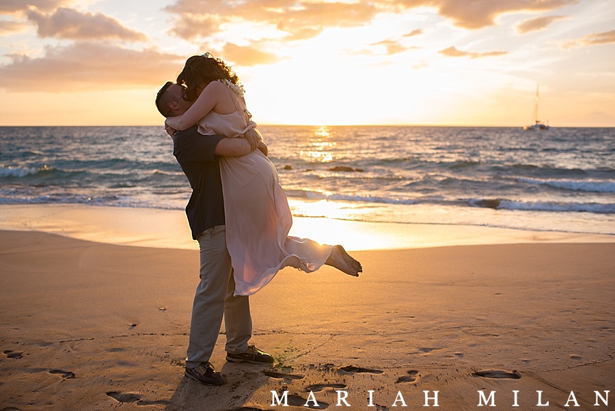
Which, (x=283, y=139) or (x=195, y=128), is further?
(x=283, y=139)

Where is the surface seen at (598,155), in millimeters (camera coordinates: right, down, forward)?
(22297, -3816, 35875)

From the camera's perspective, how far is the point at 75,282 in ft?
18.0

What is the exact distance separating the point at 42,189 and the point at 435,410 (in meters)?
19.4

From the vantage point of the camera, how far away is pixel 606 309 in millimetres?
4477

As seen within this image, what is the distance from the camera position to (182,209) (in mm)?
12609

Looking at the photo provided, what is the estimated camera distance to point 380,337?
3.89 meters

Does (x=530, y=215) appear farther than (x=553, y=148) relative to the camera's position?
No

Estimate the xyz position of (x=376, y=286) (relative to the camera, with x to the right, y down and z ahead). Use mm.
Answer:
(785, 922, 5363)

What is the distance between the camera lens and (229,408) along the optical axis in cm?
286

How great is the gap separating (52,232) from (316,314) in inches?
260

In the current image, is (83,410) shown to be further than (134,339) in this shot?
No

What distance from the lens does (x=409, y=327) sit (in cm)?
410

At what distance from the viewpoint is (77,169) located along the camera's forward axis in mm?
27547

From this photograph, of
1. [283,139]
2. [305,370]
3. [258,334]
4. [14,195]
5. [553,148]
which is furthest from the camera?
[283,139]

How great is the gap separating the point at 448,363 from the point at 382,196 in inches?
535

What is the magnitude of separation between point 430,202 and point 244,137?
12.8 meters

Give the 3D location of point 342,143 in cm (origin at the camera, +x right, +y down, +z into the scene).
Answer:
(411, -726, 5472)

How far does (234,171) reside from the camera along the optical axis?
3100 millimetres

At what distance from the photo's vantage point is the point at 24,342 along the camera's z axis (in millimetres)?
3775

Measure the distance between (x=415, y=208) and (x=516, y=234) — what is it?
433cm

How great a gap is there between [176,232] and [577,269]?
6696mm

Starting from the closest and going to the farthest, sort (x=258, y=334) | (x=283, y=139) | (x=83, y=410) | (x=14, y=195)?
(x=83, y=410)
(x=258, y=334)
(x=14, y=195)
(x=283, y=139)
